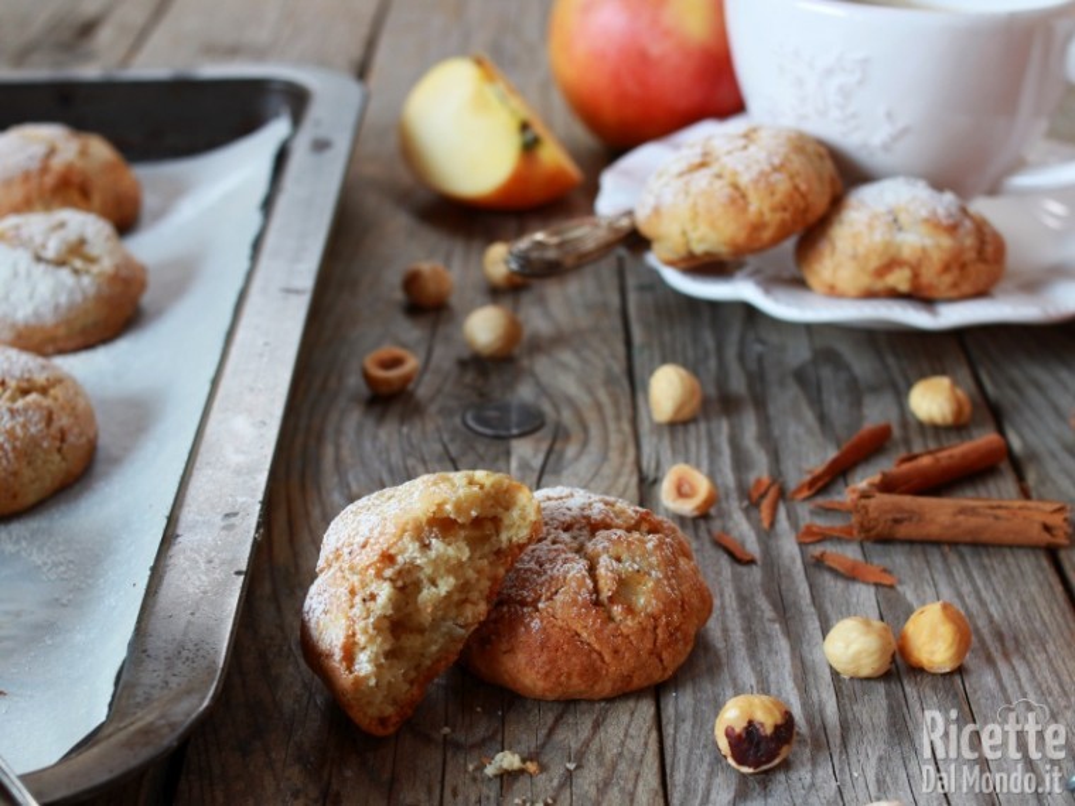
**Question:** teleop here, will the apple wedge at (x=481, y=139) fit between the pads at 1.8 cm open?
Options: No | Yes
**Answer:** No

**Question:** How wide does the whole hazelnut at (x=754, y=733) measure?
**Answer:** 1.5 cm

**Question:** how long the cinnamon stick at (x=962, y=521) is?
Options: 4.9 cm | 10.0 cm
**Answer:** 4.9 cm

**Question:** Hey, how wide's the cinnamon stick at (x=962, y=521)?
Options: 1.0 cm | 8.9 cm | 4.2 cm | 2.0 cm
**Answer:** 1.0 cm

